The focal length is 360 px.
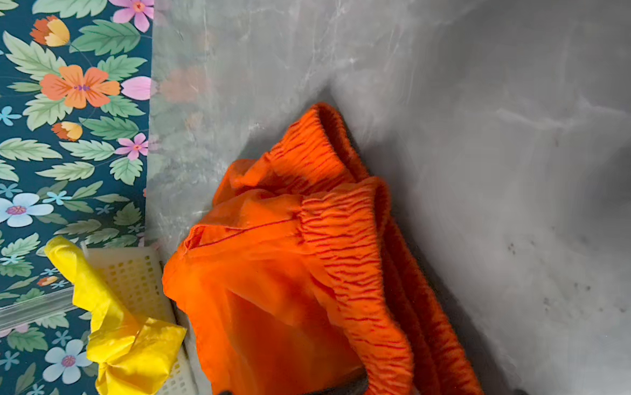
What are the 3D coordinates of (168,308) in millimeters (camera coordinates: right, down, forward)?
(-258, 189, 699)

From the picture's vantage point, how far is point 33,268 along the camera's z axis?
0.81 meters

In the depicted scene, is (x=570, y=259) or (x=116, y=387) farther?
(x=116, y=387)

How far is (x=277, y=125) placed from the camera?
10.26 inches

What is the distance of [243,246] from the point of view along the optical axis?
20.9 cm

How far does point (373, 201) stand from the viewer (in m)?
0.16

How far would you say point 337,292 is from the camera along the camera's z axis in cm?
16.3

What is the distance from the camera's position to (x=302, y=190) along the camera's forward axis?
20.4 centimetres

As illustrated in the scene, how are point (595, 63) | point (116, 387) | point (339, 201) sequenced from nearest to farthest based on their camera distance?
point (595, 63), point (339, 201), point (116, 387)

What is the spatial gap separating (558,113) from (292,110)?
0.535 ft

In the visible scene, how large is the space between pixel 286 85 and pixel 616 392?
21.9 centimetres

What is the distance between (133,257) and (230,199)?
524 millimetres

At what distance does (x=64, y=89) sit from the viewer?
0.53 m

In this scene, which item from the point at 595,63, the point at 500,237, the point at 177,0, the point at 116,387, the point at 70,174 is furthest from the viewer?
the point at 70,174

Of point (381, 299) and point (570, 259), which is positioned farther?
point (381, 299)

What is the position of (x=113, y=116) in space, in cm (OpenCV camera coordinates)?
(-29.6, -11.4, 59.3)

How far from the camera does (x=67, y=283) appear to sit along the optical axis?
923mm

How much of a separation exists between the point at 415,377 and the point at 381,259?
0.05 meters

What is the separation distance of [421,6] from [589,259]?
11.0cm

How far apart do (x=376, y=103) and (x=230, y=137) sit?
19.1cm

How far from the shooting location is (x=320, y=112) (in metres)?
0.20

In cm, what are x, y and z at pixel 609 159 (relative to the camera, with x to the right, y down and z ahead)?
(8.9, -1.1, 9.8)
